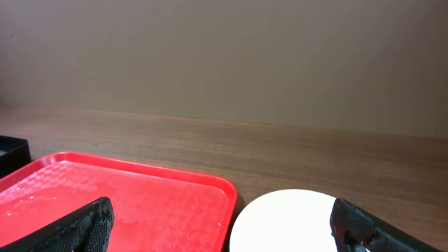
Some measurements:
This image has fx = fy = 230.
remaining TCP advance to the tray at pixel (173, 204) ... 0.20 m
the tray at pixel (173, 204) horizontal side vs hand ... left
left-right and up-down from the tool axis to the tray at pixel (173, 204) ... left: 0.08 m, down: 0.19 m
